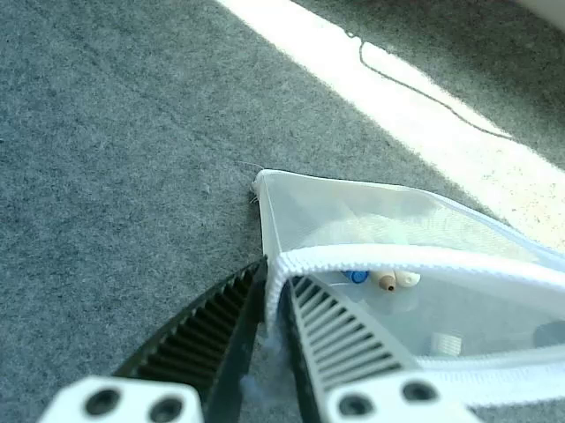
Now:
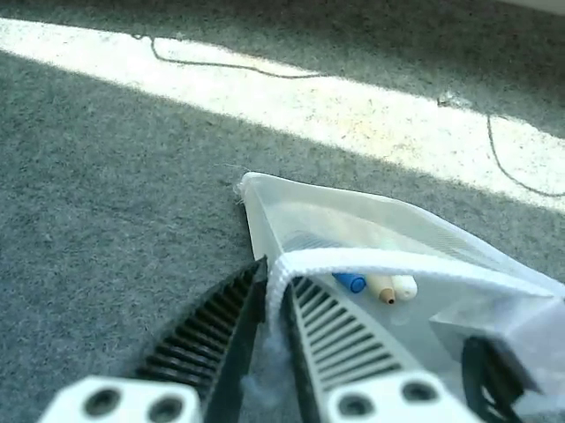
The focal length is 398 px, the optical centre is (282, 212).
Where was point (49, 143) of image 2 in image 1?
[238, 104]
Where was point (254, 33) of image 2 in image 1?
[461, 72]
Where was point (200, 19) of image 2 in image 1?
[415, 40]
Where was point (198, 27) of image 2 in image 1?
[410, 47]
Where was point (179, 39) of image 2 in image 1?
[388, 51]
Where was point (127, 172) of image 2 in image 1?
[296, 159]
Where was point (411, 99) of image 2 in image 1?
out of view
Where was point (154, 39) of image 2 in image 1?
[364, 42]
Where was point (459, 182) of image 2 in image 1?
out of view
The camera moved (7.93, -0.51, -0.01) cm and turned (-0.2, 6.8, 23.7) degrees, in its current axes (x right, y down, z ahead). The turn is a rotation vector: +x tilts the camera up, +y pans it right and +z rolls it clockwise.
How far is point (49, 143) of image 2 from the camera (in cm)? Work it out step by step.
Same point in image 1: (238, 104)
Lens distortion: small
Without the rotation = (238, 104) rotated by (0.2, -6.8, -23.7) degrees = (149, 137)
Parallax in x = 149 - 49 = 100 px
Pixels from centre = 149 - 282 = -133 px
Depth = (focal length * move right - pixels from centre * move ahead) / parallax = (398 * 7.93 - (-133) * (-0.01)) / 100 = (3156.14 - 1.33) / 100 = 3154.81 / 100 = 31.5 cm
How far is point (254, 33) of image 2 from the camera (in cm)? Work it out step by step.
Same point in image 1: (461, 72)
Lens distortion: small
Without the rotation = (461, 72) rotated by (0.2, -6.8, -23.7) degrees = (340, 27)
Parallax in x = 340 - 254 = 86 px
Pixels from centre = 340 - 282 = 58 px
Depth = (focal length * move right - pixels from centre * move ahead) / parallax = (398 * 7.93 - 58 * (-0.01)) / 86 = (3156.14 - (-0.58)) / 86 = 3156.72 / 86 = 36.7 cm
